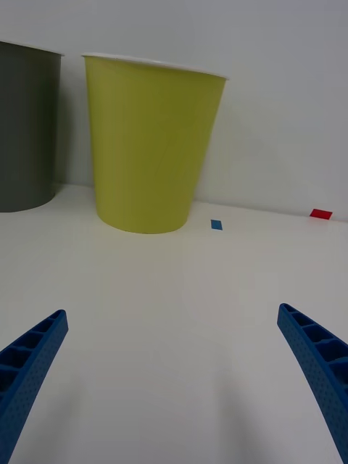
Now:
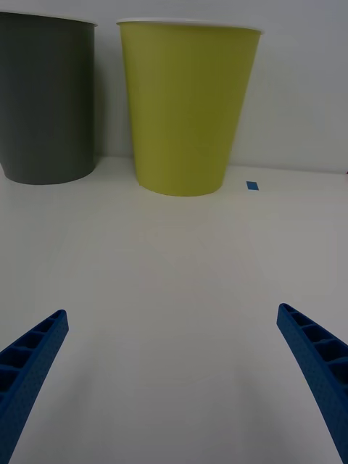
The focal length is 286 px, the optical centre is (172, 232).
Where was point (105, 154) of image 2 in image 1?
[66, 182]
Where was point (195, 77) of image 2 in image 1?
[160, 116]
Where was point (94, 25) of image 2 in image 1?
[61, 55]
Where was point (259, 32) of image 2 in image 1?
[225, 79]
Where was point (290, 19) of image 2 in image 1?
[254, 70]
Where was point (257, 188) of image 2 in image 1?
[220, 227]
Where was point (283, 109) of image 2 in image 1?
[248, 151]
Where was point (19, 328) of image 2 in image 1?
out of view
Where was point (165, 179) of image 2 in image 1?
[126, 215]
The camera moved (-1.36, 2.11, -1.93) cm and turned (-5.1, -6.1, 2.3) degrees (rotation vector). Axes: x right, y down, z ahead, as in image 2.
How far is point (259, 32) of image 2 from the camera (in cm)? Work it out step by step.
Same point in image 1: (225, 79)
Lens distortion: small
Corrected for the turn = (225, 79) rotated by (5.1, 6.1, -2.3) degrees = (254, 37)
Shift in x = 254 - 259 = -5 px, too small to triangulate
Depth: about 35.3 cm
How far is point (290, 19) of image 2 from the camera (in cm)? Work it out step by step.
Same point in image 1: (254, 70)
Lens distortion: small
Corrected for the turn = (254, 70) rotated by (5.1, 6.1, -2.3) degrees = (286, 23)
Shift in x = 286 - 290 = -4 px, too small to triangulate
Depth: about 46.0 cm
